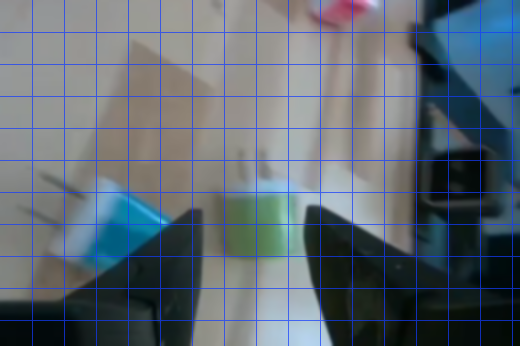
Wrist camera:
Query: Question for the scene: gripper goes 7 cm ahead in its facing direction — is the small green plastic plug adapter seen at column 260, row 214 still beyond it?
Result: nope
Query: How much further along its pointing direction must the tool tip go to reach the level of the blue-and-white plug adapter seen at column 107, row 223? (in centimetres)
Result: about 1.1 cm
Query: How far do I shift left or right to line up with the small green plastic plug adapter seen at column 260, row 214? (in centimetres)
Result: right: 0.5 cm
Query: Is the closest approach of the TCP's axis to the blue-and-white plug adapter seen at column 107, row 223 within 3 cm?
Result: nope
